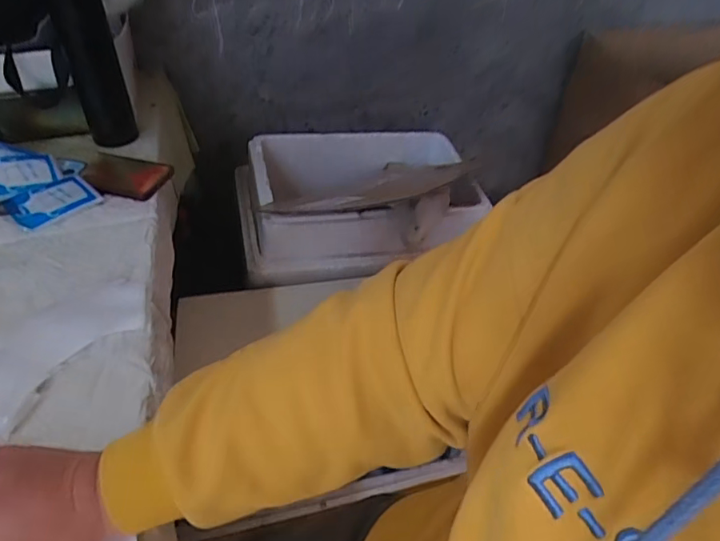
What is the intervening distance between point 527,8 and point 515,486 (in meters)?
0.96

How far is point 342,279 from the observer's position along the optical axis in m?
0.91

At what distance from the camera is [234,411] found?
1.044 ft

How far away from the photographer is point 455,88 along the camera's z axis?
41.16 inches

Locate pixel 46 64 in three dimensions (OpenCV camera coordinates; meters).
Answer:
(-0.403, -0.265, 0.657)

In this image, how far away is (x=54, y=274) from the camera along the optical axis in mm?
541

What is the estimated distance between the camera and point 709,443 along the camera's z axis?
6.22 inches

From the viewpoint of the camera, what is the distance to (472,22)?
35.75 inches

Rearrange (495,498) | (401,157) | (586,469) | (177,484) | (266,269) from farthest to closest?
(401,157)
(266,269)
(177,484)
(495,498)
(586,469)

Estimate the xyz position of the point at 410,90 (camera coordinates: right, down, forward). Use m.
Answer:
(0.096, -0.344, 0.980)

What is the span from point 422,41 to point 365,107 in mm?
200

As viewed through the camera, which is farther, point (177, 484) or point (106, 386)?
point (106, 386)

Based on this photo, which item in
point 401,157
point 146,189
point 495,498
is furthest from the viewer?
point 401,157

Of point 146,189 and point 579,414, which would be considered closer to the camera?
point 579,414

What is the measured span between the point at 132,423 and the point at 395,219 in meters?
0.57

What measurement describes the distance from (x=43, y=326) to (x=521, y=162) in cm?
107.1

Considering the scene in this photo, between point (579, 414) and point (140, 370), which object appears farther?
point (140, 370)

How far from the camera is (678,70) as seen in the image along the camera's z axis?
108.4 cm

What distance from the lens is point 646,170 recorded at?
0.20 m

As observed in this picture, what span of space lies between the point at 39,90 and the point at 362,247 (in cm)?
52.6

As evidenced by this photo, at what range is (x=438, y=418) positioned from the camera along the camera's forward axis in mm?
304

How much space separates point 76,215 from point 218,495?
0.42 m

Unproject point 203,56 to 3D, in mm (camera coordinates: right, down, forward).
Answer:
(-253, -346, 827)
